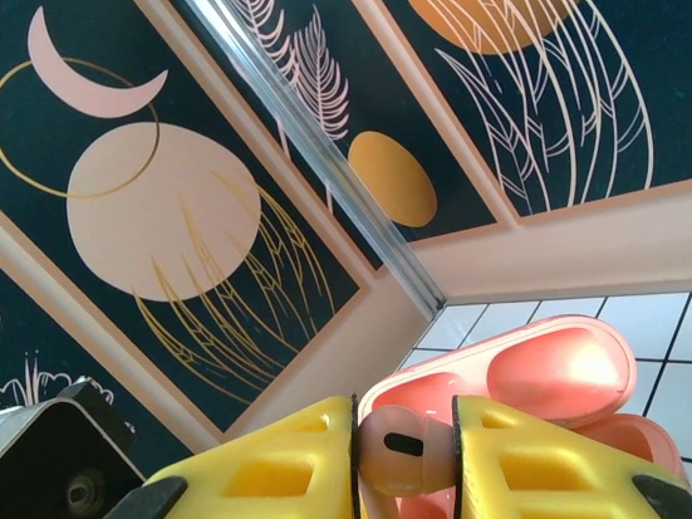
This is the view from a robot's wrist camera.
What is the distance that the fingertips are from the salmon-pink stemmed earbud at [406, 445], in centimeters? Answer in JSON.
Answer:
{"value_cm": 1.0}
